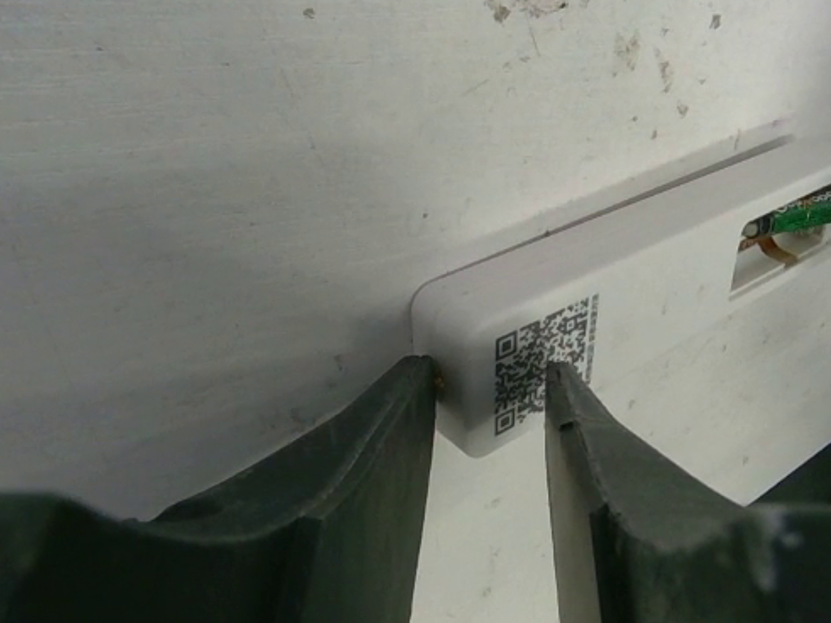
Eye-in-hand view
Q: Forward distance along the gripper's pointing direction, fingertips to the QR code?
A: About 0.7 centimeters.
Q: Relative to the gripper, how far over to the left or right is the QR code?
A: Right 1.4 centimeters.
